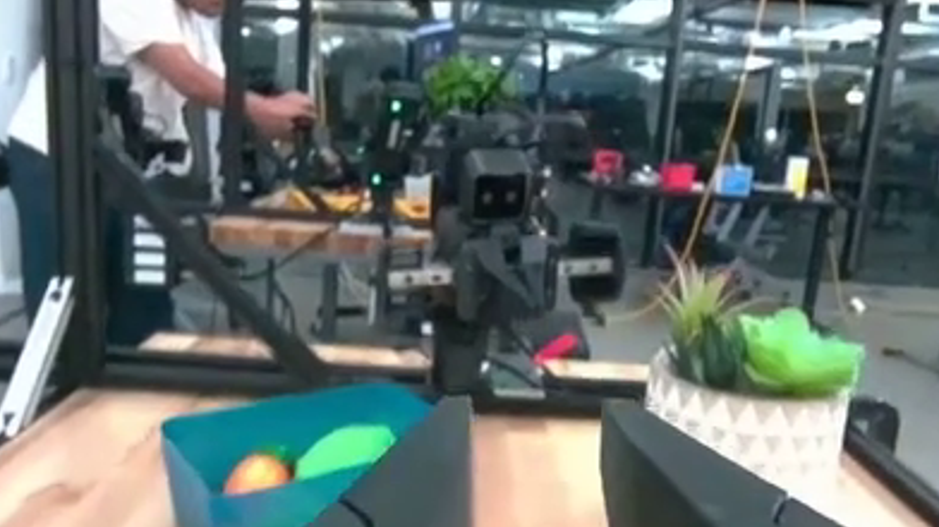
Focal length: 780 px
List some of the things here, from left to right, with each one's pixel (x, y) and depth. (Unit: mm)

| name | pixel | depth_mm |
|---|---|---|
| green toy fruit | [350, 446] | 517 |
| red bin | [671, 176] | 4295 |
| green succulent plant | [715, 343] | 496 |
| blue bin | [734, 180] | 4212 |
| green potted plant | [765, 391] | 480 |
| white textured planter | [794, 446] | 472 |

